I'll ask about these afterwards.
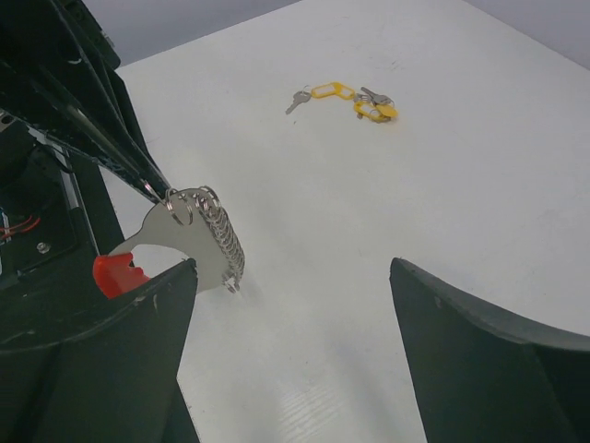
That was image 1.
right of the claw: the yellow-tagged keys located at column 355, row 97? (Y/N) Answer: Y
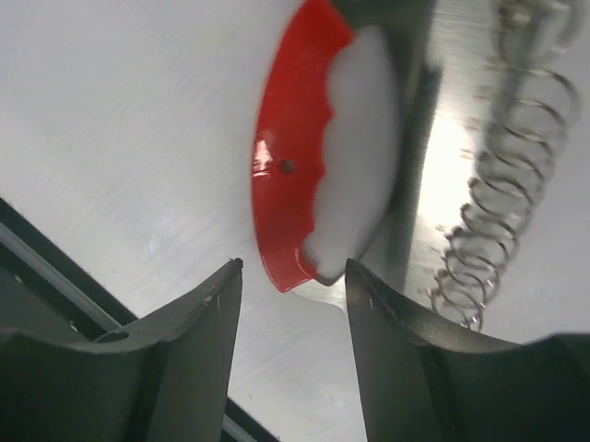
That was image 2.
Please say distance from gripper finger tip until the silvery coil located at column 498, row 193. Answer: About 85 mm straight-line.
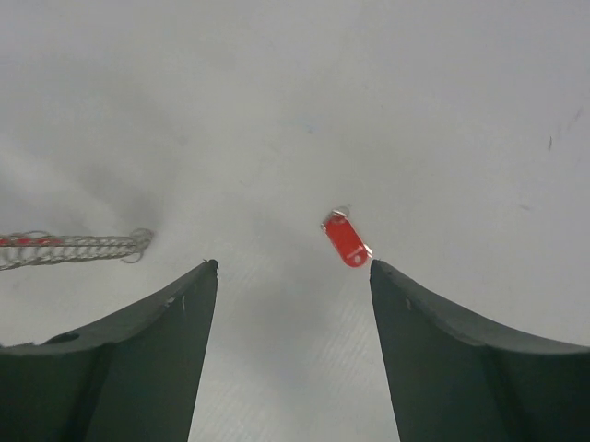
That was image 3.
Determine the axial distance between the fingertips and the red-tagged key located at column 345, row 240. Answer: Estimated 107 mm.
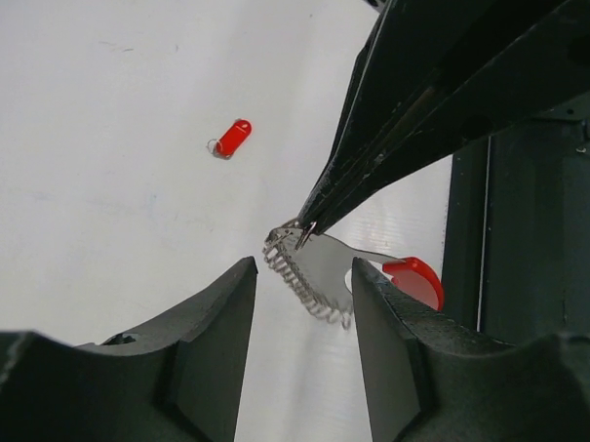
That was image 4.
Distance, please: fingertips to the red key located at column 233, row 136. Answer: Estimated at 297 mm.
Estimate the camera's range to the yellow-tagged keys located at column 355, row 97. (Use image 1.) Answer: 533 mm or so.
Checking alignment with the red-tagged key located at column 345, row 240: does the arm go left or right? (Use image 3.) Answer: Right for the red-tagged key located at column 345, row 240.
